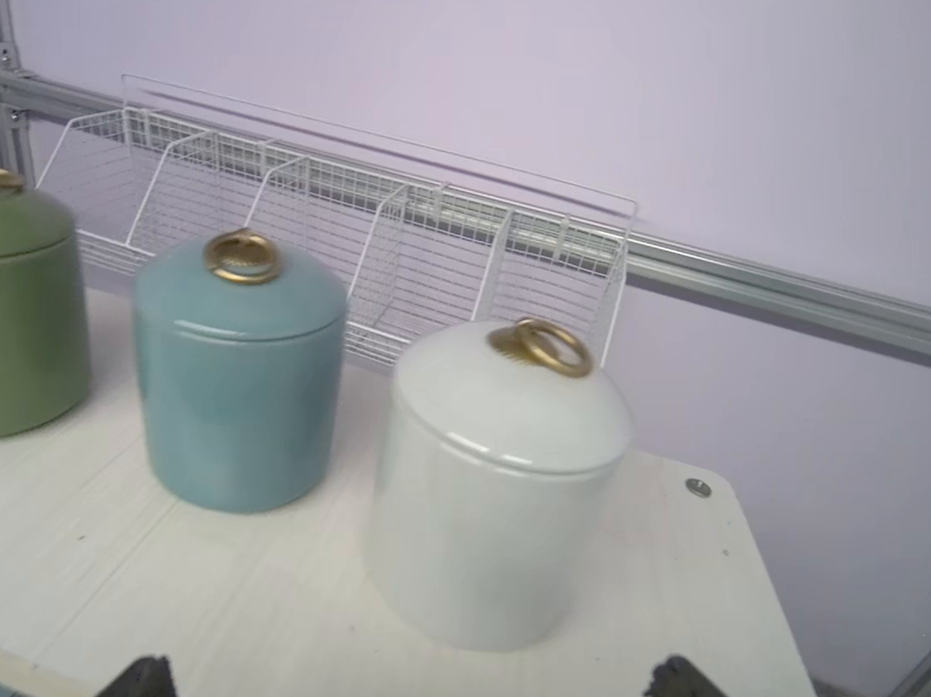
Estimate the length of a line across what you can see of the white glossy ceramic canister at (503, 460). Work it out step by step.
Actual size ≈ 10.3 cm
Edges: (472, 648), (527, 319)
Size in pixels = √((527 - 472)² + (648 - 319)²) = 334 px
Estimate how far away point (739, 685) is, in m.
0.195
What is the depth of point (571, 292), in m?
0.539
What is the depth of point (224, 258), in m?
0.186
